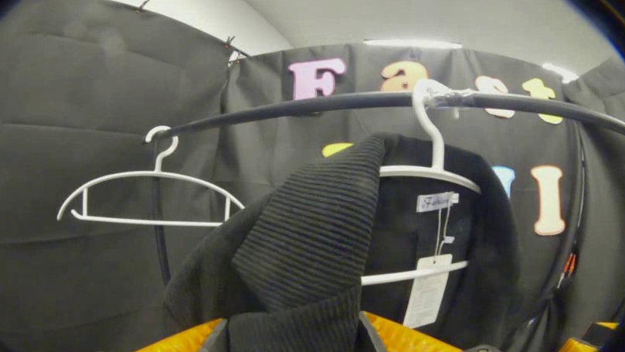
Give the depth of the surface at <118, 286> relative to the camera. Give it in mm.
Approx. 590 millimeters.
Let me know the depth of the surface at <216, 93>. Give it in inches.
Approx. 46.4 inches.
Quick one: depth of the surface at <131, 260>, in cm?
Approx. 67.3 centimeters.
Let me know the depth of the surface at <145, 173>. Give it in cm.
Approx. 35.2 centimeters.
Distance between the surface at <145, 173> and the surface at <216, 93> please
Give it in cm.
Approx. 98.9 centimeters.
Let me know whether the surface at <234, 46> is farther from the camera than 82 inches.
No.
